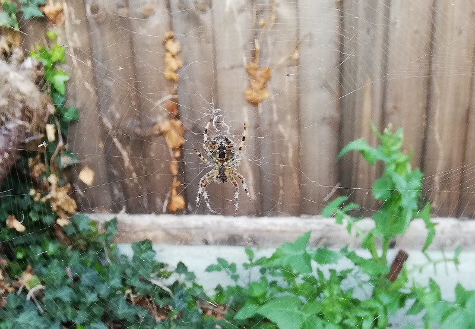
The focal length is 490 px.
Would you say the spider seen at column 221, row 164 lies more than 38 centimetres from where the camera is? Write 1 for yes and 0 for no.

0

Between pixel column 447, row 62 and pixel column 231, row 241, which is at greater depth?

Looking at pixel column 447, row 62 and pixel column 231, row 241, the one further back is pixel column 231, row 241.

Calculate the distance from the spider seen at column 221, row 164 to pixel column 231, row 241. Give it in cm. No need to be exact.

The 3D distance between the spider seen at column 221, row 164 and pixel column 231, row 241 comes to 3 centimetres.

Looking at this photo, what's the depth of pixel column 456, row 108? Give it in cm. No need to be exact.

The camera is separated from pixel column 456, row 108 by 18 centimetres.

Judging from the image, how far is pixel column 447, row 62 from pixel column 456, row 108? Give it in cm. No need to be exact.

The distance of pixel column 447, row 62 from pixel column 456, row 108 is about 2 centimetres.

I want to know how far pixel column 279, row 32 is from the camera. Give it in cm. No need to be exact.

The estimated depth of pixel column 279, row 32 from the camera is 18 centimetres.

